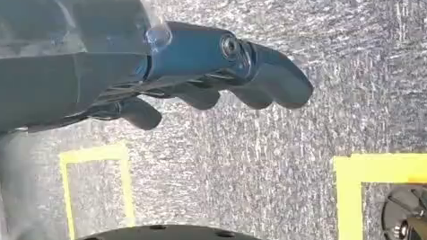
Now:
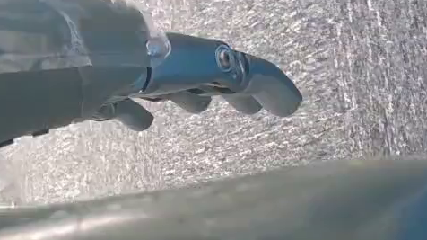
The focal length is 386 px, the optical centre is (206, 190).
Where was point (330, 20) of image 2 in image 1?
out of view
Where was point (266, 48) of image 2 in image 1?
out of view
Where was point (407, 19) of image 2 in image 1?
out of view
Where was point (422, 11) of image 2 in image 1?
out of view
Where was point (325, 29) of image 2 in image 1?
out of view
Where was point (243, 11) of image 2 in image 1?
out of view
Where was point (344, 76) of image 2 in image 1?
out of view
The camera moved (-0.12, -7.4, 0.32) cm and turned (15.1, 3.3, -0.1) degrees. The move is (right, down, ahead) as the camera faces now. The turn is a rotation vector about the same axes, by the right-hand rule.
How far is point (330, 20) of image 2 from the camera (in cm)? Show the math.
In image 1: out of view, so can't triangulate
Depth ~ 61.5 cm
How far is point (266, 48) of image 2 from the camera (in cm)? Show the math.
In image 1: out of view, so can't triangulate
Depth ~ 70.1 cm
